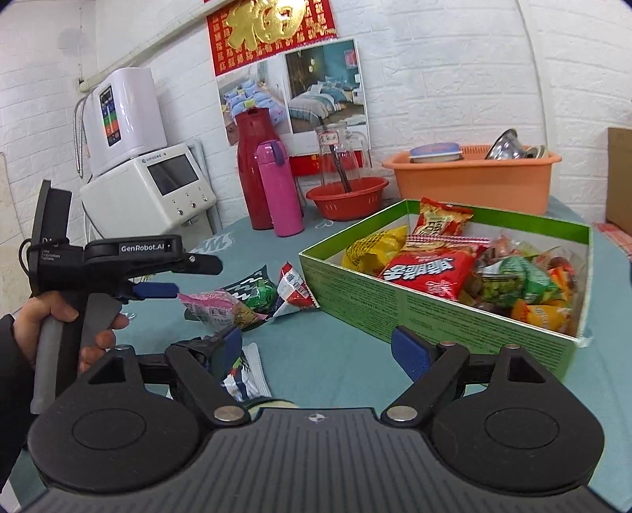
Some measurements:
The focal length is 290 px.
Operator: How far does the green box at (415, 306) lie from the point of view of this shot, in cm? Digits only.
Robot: 20.7
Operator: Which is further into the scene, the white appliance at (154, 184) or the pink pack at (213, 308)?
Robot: white appliance
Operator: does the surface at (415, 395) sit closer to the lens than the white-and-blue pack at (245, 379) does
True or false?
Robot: True
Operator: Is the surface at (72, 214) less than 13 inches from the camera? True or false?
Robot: False
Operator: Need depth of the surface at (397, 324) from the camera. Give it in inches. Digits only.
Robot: 9.2
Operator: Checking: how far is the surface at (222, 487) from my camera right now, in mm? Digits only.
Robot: 35
